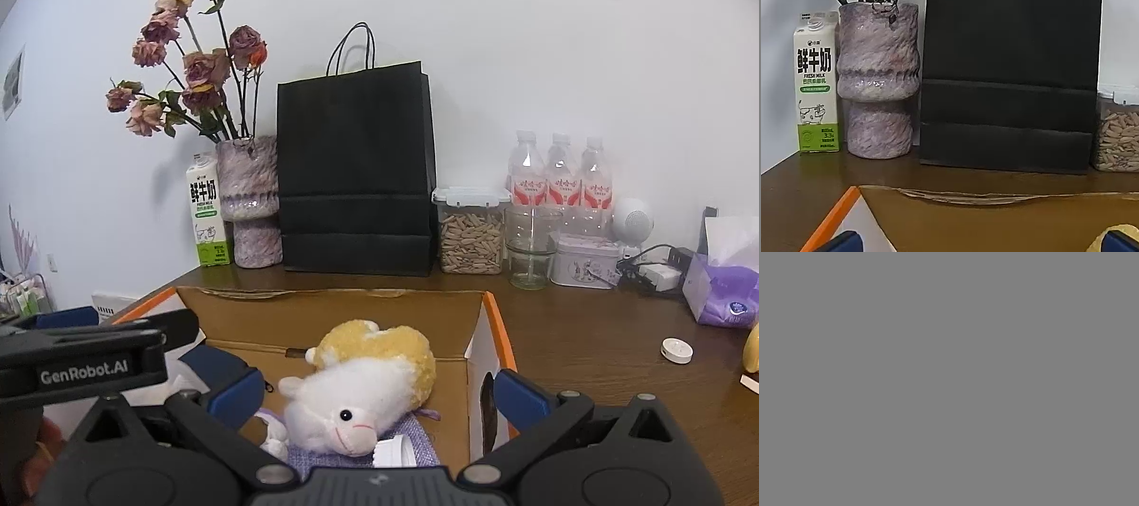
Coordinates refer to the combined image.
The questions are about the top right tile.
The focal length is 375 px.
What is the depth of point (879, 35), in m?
0.521
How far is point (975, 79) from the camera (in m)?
0.542
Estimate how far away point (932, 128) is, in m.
0.561
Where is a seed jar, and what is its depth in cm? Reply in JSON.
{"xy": [1126, 132], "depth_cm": 54.5}
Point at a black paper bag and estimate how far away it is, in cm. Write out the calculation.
Location: (1011, 56)
Opposite edges: (922, 56), (1099, 63)
Span in pixels = √((1099 − 922)² + (63 − 56)²) = 177 px
Actual span ≈ 25.8 cm
Distance from the camera = focal length × actual span ÷ span in pixels = 375 × 25.8 ÷ 177 = 54.7 cm
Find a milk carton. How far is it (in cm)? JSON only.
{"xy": [817, 87], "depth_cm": 57.5}
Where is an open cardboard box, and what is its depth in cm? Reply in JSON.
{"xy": [1036, 222], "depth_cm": 31.1}
